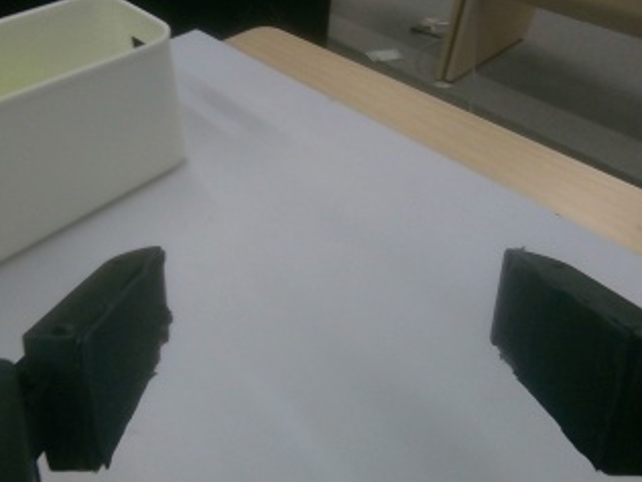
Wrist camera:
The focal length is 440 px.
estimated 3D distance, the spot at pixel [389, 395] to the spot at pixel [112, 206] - 213mm.
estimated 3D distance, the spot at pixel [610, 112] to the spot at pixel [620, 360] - 1872mm.
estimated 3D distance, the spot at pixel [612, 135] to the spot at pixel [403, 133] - 1465mm.
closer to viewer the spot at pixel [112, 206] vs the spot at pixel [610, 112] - The spot at pixel [112, 206].
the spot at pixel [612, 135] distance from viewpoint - 1526mm.
